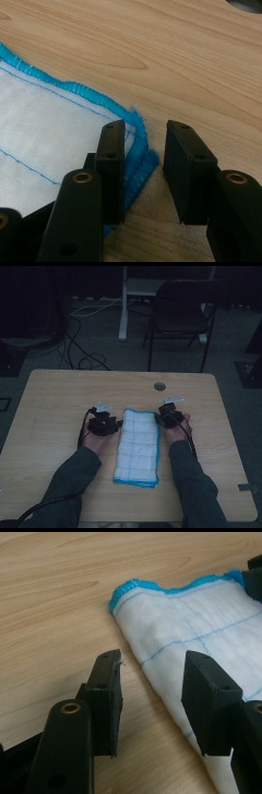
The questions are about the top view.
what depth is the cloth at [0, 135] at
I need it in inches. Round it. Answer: About 4 inches.
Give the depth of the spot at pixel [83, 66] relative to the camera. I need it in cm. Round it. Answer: The camera is 14 centimeters from the spot at pixel [83, 66].
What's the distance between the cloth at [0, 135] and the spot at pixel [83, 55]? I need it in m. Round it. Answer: 0.07 meters
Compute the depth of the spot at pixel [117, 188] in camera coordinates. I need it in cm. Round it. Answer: I'd estimate 7 centimeters.
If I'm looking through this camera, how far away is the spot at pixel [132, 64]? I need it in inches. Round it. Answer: The camera is 6 inches from the spot at pixel [132, 64].
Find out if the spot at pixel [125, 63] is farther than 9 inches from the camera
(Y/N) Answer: N
